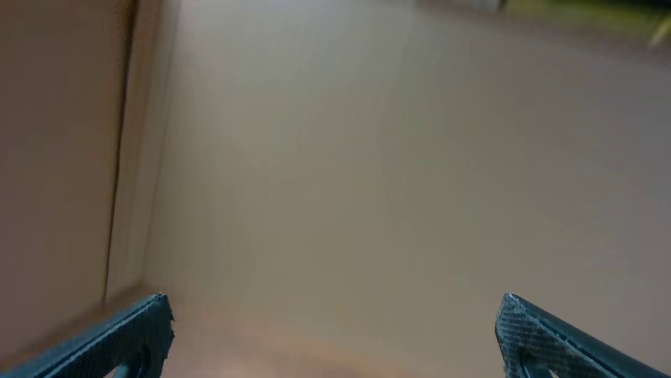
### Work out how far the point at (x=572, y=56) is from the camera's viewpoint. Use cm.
Roughly 57.5 centimeters.

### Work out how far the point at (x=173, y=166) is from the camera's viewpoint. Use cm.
Roughly 75.8 centimeters.

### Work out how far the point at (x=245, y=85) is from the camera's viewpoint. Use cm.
Roughly 68.9 centimeters.

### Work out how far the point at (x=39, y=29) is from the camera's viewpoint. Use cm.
Roughly 50.5 centimeters.

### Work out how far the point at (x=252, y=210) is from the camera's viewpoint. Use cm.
Roughly 74.9 centimeters.

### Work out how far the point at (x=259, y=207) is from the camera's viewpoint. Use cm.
Roughly 74.4 centimeters.

